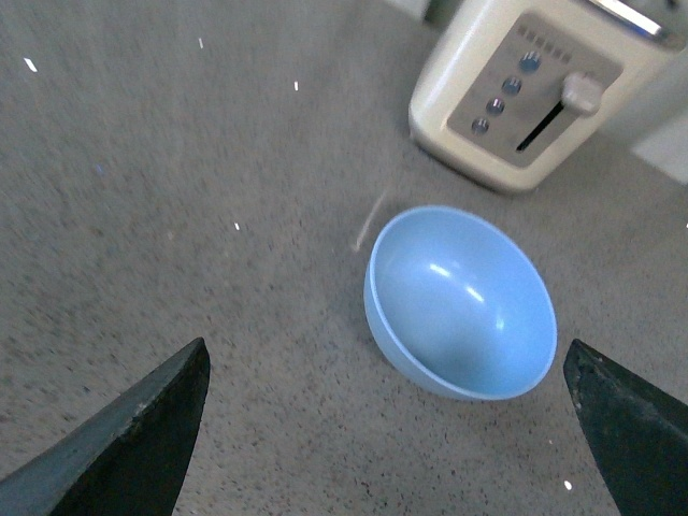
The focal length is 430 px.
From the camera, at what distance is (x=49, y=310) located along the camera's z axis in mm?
237

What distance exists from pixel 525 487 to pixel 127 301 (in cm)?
27.8

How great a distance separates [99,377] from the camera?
0.744 ft

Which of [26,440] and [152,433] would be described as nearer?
[152,433]

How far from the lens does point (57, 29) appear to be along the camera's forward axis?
0.35 metres

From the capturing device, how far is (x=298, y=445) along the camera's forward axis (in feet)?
0.80

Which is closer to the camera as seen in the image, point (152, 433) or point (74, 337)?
point (152, 433)

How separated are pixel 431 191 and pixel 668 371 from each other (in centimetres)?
27.1

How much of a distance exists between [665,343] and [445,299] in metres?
0.25

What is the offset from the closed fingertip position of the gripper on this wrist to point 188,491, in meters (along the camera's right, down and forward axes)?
(-0.086, 0.092, 0.111)

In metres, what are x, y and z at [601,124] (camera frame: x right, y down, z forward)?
(0.204, -0.111, 0.336)

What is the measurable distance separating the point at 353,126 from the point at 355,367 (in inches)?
9.62

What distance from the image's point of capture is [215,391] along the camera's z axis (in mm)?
244

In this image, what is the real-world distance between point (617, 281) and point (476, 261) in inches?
8.06

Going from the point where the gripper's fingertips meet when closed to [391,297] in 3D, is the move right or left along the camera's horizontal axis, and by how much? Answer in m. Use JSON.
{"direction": "right", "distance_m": 0.026}

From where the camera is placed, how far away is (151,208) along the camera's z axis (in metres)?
0.29

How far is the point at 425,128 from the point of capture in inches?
15.73

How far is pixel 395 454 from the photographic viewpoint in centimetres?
26.1

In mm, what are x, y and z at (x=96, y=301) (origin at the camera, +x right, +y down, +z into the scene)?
(-144, 22, 248)

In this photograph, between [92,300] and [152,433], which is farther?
[92,300]

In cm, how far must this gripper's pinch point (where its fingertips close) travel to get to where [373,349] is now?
19.8

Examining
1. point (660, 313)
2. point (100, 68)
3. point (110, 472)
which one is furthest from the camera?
point (660, 313)

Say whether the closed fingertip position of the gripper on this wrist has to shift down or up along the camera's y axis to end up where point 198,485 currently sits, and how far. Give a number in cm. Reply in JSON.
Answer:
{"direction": "down", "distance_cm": 9.1}

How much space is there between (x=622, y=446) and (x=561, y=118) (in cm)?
32.2

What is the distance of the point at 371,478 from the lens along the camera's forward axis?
24.8 cm

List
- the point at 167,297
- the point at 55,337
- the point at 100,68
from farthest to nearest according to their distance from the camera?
1. the point at 100,68
2. the point at 167,297
3. the point at 55,337

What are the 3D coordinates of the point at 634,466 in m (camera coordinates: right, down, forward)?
(0.055, 0.038, 0.080)
